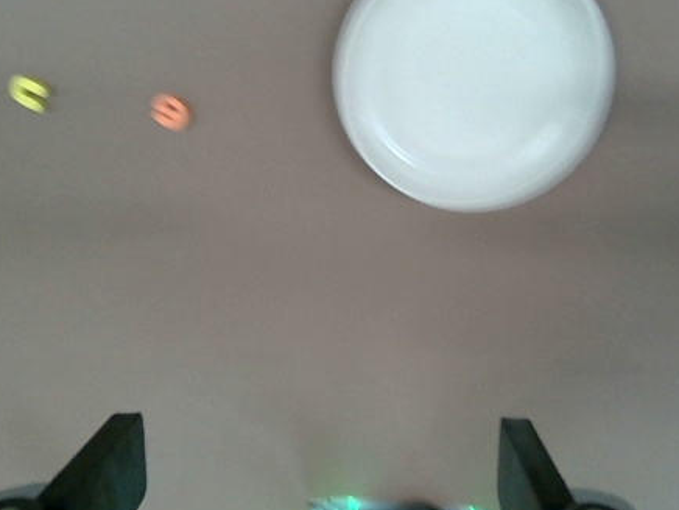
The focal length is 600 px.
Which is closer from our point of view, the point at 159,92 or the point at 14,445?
the point at 159,92

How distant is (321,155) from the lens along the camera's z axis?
0.493m

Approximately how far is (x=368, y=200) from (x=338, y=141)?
0.057m

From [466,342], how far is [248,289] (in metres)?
0.208

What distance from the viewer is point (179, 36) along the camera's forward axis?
0.460 m

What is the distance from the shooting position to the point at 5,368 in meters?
0.637

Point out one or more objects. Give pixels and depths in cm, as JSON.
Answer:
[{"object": "empty beige plate", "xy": [474, 70], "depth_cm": 44.2}]

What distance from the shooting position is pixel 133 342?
0.605 meters

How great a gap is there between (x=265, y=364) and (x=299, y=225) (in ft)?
0.512

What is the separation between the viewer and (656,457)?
0.604 metres

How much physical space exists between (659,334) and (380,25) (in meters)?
0.370

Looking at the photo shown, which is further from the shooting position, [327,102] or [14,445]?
[14,445]

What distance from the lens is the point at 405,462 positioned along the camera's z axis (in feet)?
2.106

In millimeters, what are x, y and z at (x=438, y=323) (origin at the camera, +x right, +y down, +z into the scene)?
(91, 62, 557)

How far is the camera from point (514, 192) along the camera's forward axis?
46.9cm

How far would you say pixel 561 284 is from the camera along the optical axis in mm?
524

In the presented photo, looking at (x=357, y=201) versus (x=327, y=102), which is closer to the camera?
(x=327, y=102)

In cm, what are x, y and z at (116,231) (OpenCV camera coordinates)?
(-20.0, -2.2, 54.8)
